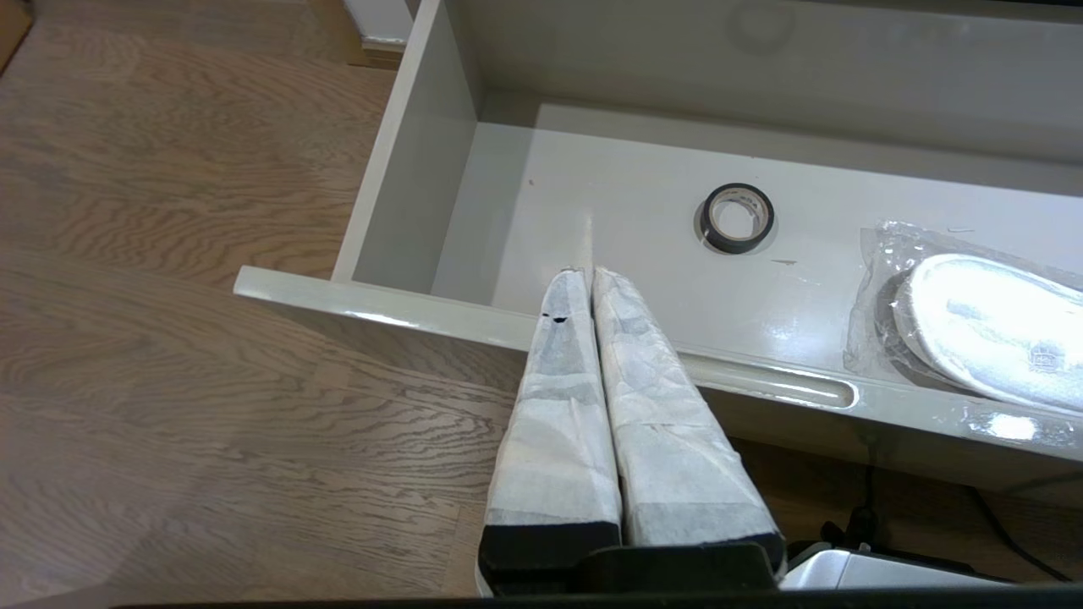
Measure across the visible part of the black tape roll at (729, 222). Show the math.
Real size ≈ 7.0 cm
Opposite edges: (709, 243), (761, 191)
Size in the image = √((761 - 709)² + (243 - 191)²) = 74 px
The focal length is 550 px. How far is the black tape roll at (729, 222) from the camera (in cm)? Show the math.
Depth = focal length × real size / size in the image = 550 × 7.0 / 74 = 52.0 cm
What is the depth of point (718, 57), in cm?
46.5
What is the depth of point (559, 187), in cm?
55.1
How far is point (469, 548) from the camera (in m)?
0.831
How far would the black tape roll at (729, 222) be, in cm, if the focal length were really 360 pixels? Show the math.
Depth = focal length × real size / size in the image = 360 × 7.0 / 74 = 34.1 cm
